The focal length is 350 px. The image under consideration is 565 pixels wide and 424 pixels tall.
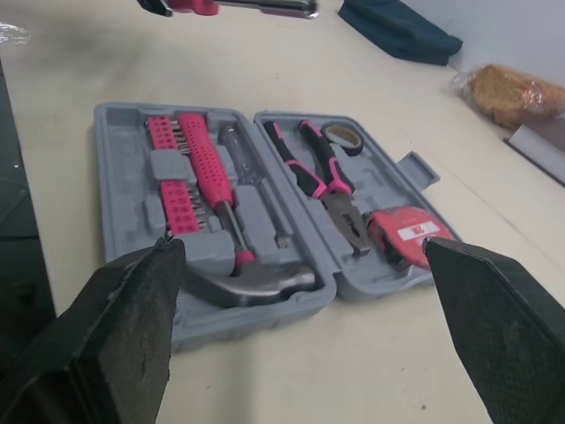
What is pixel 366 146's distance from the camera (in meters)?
0.343

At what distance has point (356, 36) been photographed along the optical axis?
2.307 ft

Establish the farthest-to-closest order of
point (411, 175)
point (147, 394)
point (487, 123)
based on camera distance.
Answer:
point (487, 123) → point (411, 175) → point (147, 394)

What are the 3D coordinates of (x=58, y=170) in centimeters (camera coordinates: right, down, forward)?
(-15.0, -2.9, 22.7)

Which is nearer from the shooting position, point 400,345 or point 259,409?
point 259,409

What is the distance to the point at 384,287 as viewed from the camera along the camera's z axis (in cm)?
21.6

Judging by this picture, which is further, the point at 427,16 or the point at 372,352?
the point at 427,16

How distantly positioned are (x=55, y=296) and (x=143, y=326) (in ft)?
0.449

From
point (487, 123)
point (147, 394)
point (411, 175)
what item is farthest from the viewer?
point (487, 123)

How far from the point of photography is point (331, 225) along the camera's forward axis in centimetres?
24.4

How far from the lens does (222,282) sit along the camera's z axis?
0.182 metres

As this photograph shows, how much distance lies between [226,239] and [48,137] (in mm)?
157

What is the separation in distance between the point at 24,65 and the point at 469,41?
0.803m

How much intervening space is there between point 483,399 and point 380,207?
0.214 m

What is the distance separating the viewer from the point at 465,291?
7.8 cm

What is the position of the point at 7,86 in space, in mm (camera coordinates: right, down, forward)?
(-221, -102, 272)

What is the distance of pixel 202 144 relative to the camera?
261 mm

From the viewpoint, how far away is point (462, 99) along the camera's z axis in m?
0.627

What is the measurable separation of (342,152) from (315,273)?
0.149 metres

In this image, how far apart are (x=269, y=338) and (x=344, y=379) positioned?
4.7 centimetres

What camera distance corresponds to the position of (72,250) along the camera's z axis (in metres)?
0.190

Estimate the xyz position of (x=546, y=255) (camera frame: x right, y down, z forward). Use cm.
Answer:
(26.2, 4.2, 34.1)

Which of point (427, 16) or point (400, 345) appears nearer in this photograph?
point (400, 345)
